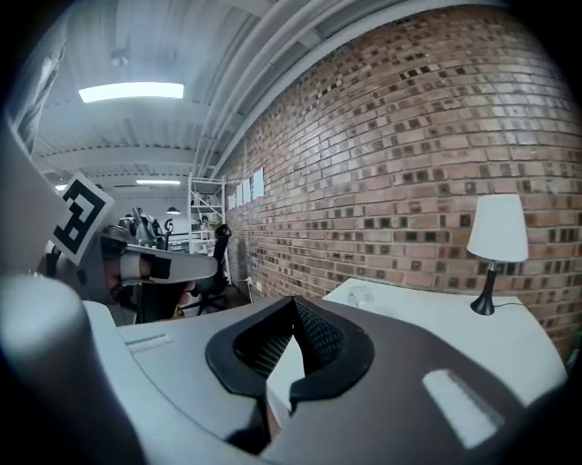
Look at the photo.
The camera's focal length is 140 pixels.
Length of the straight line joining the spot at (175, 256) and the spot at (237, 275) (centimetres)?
approximately 207.2 cm
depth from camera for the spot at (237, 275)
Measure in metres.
approximately 1.930 m
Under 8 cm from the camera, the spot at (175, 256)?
no
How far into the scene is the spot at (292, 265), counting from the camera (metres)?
approximately 1.003 m
